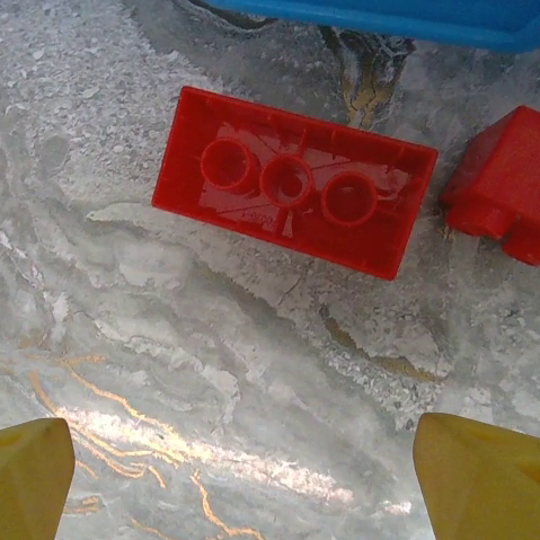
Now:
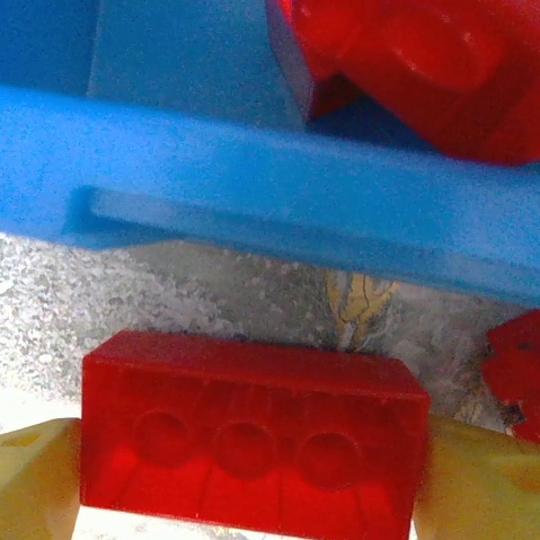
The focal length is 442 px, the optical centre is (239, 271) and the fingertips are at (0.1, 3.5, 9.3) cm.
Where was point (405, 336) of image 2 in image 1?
[405, 120]
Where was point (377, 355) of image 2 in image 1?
[382, 136]
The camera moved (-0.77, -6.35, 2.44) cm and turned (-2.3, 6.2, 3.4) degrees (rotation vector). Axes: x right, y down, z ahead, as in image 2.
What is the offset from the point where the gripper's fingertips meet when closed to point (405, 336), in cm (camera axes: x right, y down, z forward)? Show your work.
In image 1: (405, 120)
Lens distortion: small
With the camera's turn undone = (405, 120) rotated by (2.3, -6.2, -3.4) degrees = (345, 97)
Shift in y = 97 − 336 = -239 px
Pixels from centre = 97 − 271 = -174 px
Depth = (focal length × move down − pixels from centre × move ahead) ÷ shift = (442 × (-6.35) − (-174) × 2.44) ÷ (-239) = (-2806.7 − (-424.56)) ÷ (-239) = -2382.14 ÷ (-239) = 10.0 cm
Right of the camera = (x − centre x) × depth ÷ focal length = (405 − 239) × 10.0 ÷ 442 = 3.8 cm
Down from the camera = (y − centre y) × depth ÷ focal length = (336 − 271) × 10.0 ÷ 442 = 1.5 cm
From the fingertips = (right, down, depth) − fingertips = (3.8, 1.5, 10.0) − (0.1, 3.5, 9.3) = (3.7, -2.0, 0.7) cm
Is that point where the fingertips would close? maybe
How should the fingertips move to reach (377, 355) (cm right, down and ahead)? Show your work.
In image 1: (382, 136)
Lens distortion: small
With the camera's turn undone = (382, 136) rotated by (2.3, -6.2, -3.4) degrees = (324, 114)
Shift in y = 114 − 355 = -241 px
Pixels from centre = 114 − 271 = -157 px
Depth = (focal length × move down − pixels from centre × move ahead) ÷ shift = (442 × (-6.35) − (-157) × 2.44) ÷ (-241) = (-2806.7 − (-383.08)) ÷ (-241) = -2423.62 ÷ (-241) = 10.1 cm
Right of the camera = (x − centre x) × depth ÷ focal length = (377 − 239) × 10.1 ÷ 442 = 3.2 cm
Down from the camera = (y − centre y) × depth ÷ focal length = (355 − 271) × 10.1 ÷ 442 = 1.9 cm
From the fingertips = (right, down, depth) − fingertips = (3.2, 1.9, 10.1) − (0.1, 3.5, 9.3) = (3.1, -1.6, 0.8) cm
Is that point where the fingertips would close? maybe
